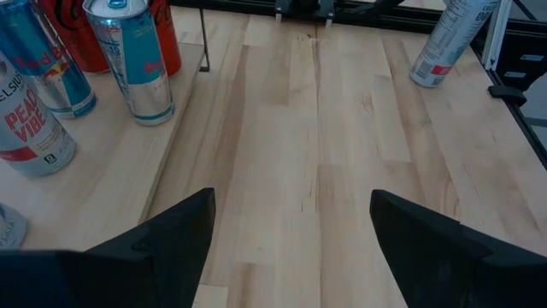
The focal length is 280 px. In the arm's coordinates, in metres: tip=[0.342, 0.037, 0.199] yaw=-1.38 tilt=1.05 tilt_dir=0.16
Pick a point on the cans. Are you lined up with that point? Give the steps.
Cans: pixel (132, 59)
Where the gripper would land if it went straight down: below the picture
Offset right in the picture ≈ -0.143 m
Offset up in the picture ≈ 0.182 m
Picture right, in the arm's axes = (cos(yaw), sin(yaw)) = (cos(-1.38), sin(-1.38)) = (0.190, -0.982)
Picture up, in the arm's axes = (-sin(yaw), cos(yaw)) = (0.982, 0.190)
Move = offset right × picture right + offset up × picture up = -0.143 × (0.190, -0.982) + 0.182 × (0.982, 0.190) = (0.152, 0.175) m
New position = tip + move = (0.342, 0.037) + (0.152, 0.175) = (0.494, 0.212) m
Distance to move = √(0.152² + 0.175²) = 0.232 m
Lined up (within 0.02 m)? 0.232 ≥ 0.02, so no
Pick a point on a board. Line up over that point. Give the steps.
Board: pixel (103, 179)
Where the gripper would land if it went straight down: below the picture
Offset right in the picture ≈ -0.182 m
Offset up in the picture ≈ 0.112 m
Picture right, in the arm's axes = (cos(yaw), sin(yaw)) = (cos(-1.38), sin(-1.38)) = (0.190, -0.982)
Picture up, in the arm's axes = (-sin(yaw), cos(yaw)) = (0.982, 0.190)
Move = offset right × picture right + offset up × picture up = -0.182 × (0.190, -0.982) + 0.112 × (0.982, 0.190) = (0.075, 0.200) m
New position = tip + move = (0.342, 0.037) + (0.075, 0.200) = (0.417, 0.237) m
Distance to move = √(0.075² + 0.200²) = 0.214 m
Lined up already (within 0.02 m)? 0.214 ≥ 0.02, so no
